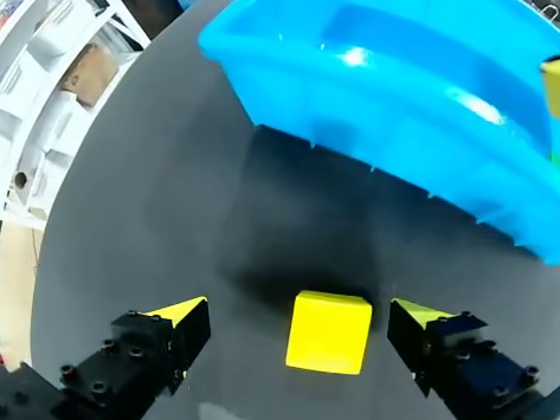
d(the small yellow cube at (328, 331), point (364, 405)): 0.07 m
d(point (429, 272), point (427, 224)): 0.03 m
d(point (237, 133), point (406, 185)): 0.10 m
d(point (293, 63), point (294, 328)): 0.10 m
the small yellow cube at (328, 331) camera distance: 0.09 m
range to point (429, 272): 0.11 m
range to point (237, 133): 0.15 m
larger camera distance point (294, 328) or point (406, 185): point (406, 185)
